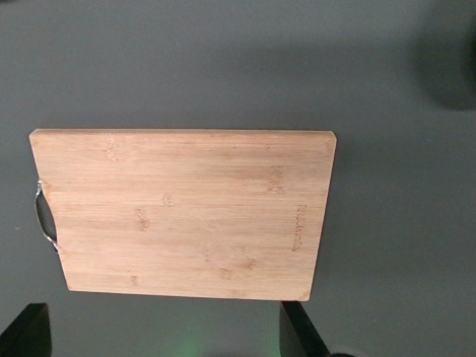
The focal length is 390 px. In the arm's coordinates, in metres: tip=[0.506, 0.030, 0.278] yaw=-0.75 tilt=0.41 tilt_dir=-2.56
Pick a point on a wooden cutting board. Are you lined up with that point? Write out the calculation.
Wooden cutting board: at (211, 214)
Going straight down, the gripper lands at: (206, 111)
Error right in the picture: about 0.007 m
Error up in the picture: about -0.122 m
Picture right, in the arm's axes = (cos(yaw), sin(yaw)) = (cos(-0.75), sin(-0.75)) = (0.732, -0.682)
Picture up, in the arm's axes = (-sin(yaw), cos(yaw)) = (0.682, 0.732)
Move = error right * picture right + error up * picture up = 0.007 * (0.732, -0.682) + (-0.122) * (0.682, 0.732) = (-0.078, -0.094) m
Goal = tip + move = (0.506, 0.030) + (-0.078, -0.094) = (0.428, -0.064) m
Distance to move = sqrt((-0.078)^2 + (-0.094)^2) = 0.122 m
Lined up (within 0.02 m)? 0.122 >= 0.02, so no
